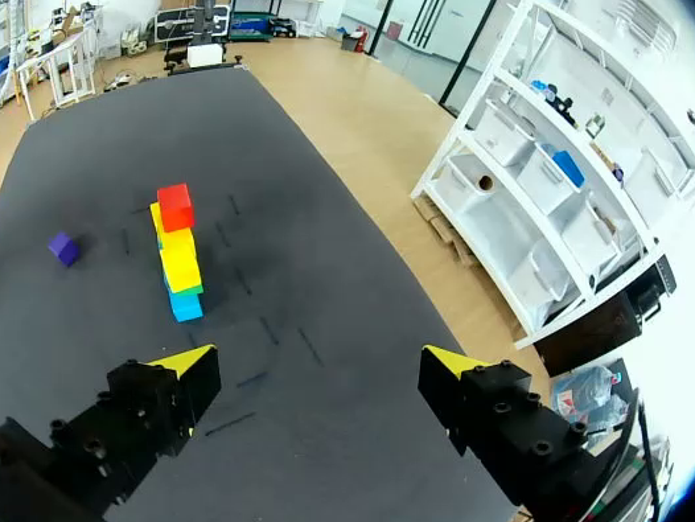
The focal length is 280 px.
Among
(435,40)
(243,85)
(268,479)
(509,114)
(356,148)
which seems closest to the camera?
(268,479)

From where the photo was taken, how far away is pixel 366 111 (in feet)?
6.88

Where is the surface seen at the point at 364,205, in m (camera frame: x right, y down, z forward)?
(0.091, -0.301, 1.498)

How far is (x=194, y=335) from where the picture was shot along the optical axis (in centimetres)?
26.0

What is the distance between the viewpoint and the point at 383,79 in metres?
2.67

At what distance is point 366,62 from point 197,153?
3432mm

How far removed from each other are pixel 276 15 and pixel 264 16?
0.22 m

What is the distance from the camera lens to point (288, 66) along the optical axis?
7.272 ft

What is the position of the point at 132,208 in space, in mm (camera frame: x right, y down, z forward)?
(-304, -74, 306)

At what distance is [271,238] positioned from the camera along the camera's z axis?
357mm

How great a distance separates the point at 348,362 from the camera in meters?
0.30

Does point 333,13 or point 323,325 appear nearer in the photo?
point 323,325

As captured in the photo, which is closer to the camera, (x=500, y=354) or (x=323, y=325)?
(x=323, y=325)

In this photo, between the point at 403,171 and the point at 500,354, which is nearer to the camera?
the point at 500,354

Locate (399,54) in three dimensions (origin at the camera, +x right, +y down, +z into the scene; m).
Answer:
(0.710, -2.599, 2.795)

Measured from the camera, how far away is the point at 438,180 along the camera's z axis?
59.34 inches

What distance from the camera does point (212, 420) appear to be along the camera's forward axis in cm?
22.0

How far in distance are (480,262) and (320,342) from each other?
57.83 inches

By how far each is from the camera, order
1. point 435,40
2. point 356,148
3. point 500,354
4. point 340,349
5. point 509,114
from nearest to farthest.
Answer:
point 340,349
point 509,114
point 500,354
point 356,148
point 435,40

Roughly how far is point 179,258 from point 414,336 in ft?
0.94

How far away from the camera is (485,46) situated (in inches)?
77.71

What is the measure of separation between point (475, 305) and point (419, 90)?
275.9 cm

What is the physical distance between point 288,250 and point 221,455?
260 millimetres
